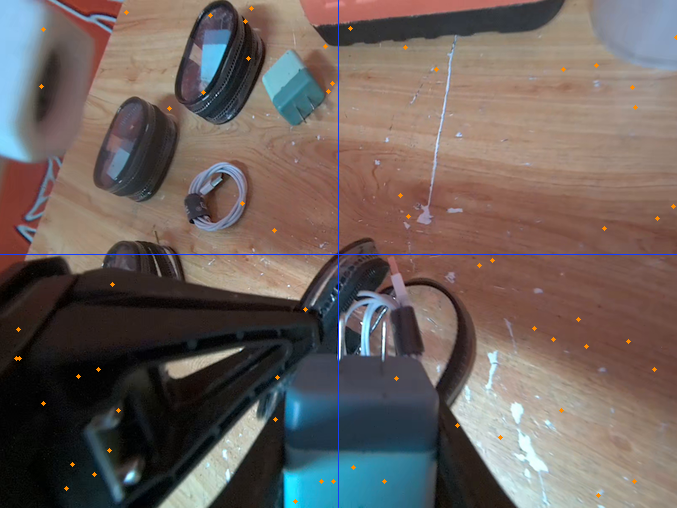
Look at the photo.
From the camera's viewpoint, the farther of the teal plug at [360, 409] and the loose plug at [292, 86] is the loose plug.
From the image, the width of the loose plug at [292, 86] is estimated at 40 mm.
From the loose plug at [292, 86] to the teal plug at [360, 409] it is 242 mm.
